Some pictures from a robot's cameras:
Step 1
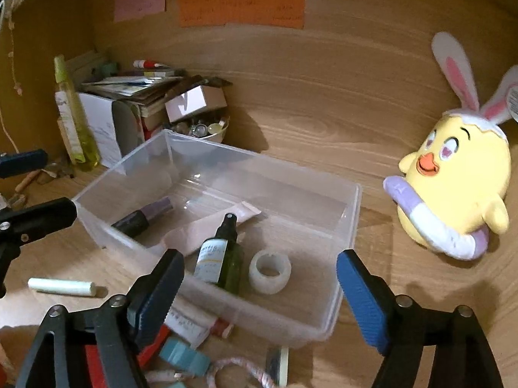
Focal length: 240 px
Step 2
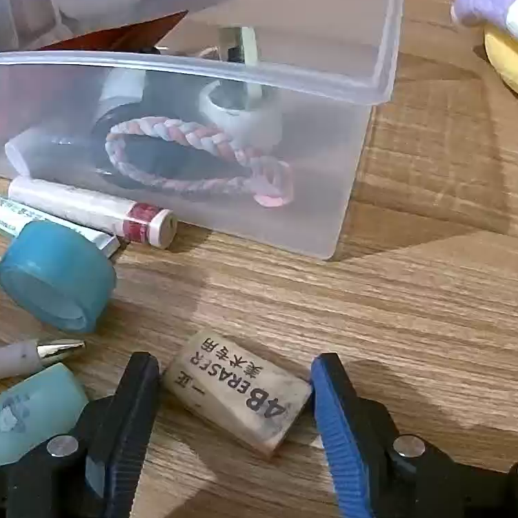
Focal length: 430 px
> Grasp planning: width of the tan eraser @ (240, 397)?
2.4 cm
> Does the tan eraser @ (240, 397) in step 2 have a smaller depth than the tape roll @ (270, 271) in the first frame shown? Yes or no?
yes
